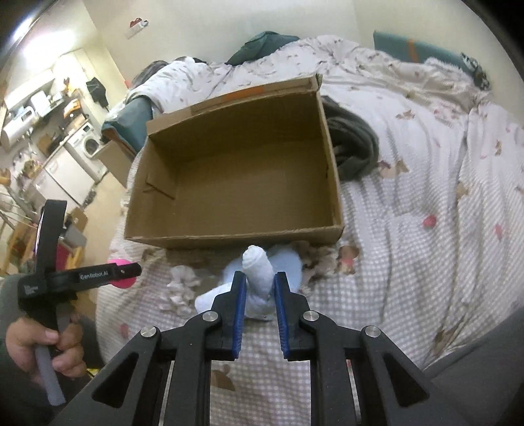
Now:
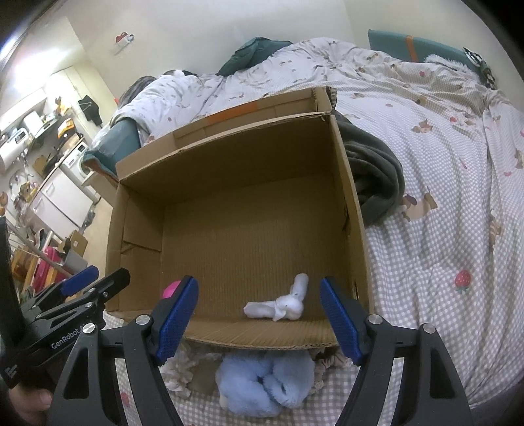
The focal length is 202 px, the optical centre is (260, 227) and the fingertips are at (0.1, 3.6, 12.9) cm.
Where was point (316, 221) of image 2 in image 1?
[305, 173]
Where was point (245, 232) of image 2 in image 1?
[246, 182]
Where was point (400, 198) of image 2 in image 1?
[375, 161]
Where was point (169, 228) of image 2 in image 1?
[183, 180]
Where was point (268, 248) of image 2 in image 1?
[264, 195]
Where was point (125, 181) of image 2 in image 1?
[153, 135]
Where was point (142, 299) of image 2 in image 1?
[157, 232]
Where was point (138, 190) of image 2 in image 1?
[161, 145]
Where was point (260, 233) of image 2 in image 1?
[259, 183]
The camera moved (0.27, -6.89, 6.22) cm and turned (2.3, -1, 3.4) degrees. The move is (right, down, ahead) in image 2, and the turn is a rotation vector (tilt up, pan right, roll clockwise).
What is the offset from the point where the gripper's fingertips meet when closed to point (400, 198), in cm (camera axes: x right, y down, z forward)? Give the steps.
Same point in image 1: (375, 161)
Lens distortion: too large to triangulate
Depth ≈ 21.1 cm
Right of the camera ≈ 17.9 cm
Down from the camera ≈ -3.7 cm
Offset = (right, down, depth) − fingertips = (17.9, -3.7, 21.1) − (0.1, 3.6, 12.9) = (17.8, -7.3, 8.2) cm
If I closed now, would that point be between the fingertips? no
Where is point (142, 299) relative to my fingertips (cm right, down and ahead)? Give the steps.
Same point in image 1: (157, 232)
Lens distortion: too large to triangulate
Depth ≈ 23.8 cm
Right of the camera ≈ -16.8 cm
Down from the camera ≈ 10.3 cm
Offset = (right, down, depth) − fingertips = (-16.8, 10.3, 23.8) − (0.1, 3.6, 12.9) = (-16.9, 6.7, 10.9) cm
If I closed now, would that point be between the fingertips? no
